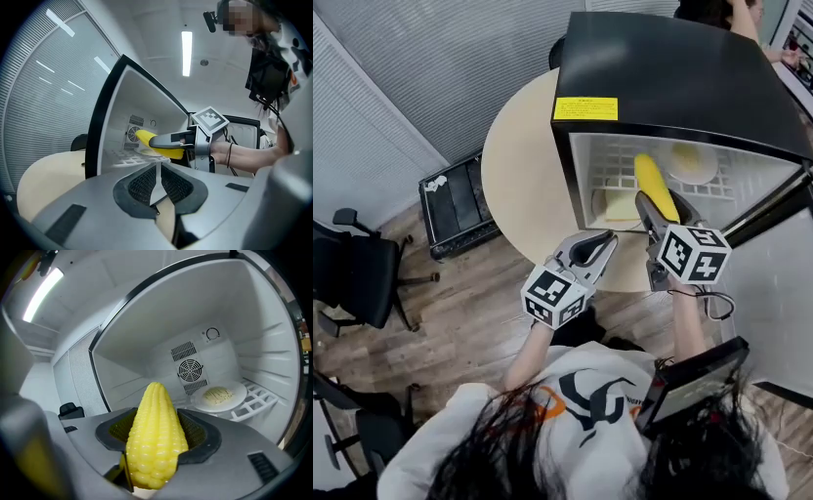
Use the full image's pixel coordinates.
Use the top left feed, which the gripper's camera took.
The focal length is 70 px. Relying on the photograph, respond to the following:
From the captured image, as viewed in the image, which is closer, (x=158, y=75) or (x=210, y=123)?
(x=210, y=123)

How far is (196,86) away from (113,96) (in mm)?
3331

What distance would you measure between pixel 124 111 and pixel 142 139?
0.198 m

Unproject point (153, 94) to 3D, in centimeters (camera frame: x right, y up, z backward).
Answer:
(-1.3, 10.2, -22.8)

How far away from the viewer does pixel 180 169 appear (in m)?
0.077

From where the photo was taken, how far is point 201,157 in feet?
0.422

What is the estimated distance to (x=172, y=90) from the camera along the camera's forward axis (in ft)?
9.379

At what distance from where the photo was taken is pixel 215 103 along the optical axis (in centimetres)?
230.3

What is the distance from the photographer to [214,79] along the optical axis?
2.095 metres

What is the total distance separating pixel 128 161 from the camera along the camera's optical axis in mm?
208

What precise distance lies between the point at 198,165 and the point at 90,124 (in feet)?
0.691

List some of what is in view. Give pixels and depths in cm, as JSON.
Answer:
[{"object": "corn", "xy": [145, 137], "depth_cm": 20.2}]

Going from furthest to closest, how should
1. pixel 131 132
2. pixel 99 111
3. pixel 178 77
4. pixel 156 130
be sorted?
1. pixel 178 77
2. pixel 156 130
3. pixel 131 132
4. pixel 99 111

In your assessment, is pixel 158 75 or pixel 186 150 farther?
pixel 158 75

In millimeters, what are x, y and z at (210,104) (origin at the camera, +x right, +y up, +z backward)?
(2002, 801, -2372)

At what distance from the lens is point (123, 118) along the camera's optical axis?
0.328 metres

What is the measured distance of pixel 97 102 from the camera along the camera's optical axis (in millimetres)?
100

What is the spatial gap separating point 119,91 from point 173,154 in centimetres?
24.6
